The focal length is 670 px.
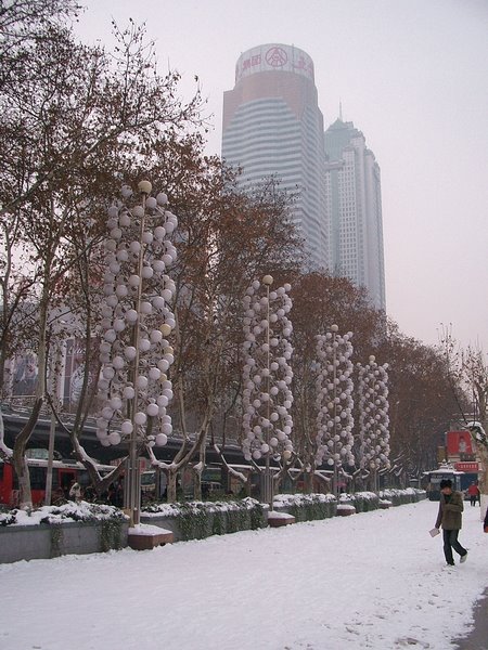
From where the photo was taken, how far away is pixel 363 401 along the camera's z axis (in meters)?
38.0

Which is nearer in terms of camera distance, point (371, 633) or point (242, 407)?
point (371, 633)

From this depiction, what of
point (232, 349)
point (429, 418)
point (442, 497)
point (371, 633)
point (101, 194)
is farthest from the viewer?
point (429, 418)

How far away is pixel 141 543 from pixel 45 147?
9.47m

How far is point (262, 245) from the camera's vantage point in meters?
26.6

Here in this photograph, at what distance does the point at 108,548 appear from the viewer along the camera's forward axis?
46.2ft

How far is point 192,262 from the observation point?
21750 millimetres

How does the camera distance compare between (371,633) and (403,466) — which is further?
(403,466)

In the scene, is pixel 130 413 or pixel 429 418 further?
pixel 429 418

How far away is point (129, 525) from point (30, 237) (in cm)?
808

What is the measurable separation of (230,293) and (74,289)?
24.0 feet

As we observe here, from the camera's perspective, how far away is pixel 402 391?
4978 centimetres

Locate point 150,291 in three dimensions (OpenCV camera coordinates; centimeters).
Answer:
(-304, -107, 2172)

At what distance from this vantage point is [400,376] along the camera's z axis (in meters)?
50.0

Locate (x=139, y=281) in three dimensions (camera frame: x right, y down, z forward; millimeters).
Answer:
(-2655, -1114, 17031)

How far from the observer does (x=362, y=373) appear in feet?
123

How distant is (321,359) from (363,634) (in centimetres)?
2588

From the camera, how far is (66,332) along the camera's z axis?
22344 mm

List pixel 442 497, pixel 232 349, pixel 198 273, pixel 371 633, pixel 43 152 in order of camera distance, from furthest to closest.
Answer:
pixel 232 349 → pixel 198 273 → pixel 43 152 → pixel 442 497 → pixel 371 633

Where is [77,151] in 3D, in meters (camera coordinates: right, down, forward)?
(-3.79, -3.97, 15.30)

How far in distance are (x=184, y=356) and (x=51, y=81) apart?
1215 cm

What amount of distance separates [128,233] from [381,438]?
1008 inches

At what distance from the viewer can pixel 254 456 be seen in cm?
2494
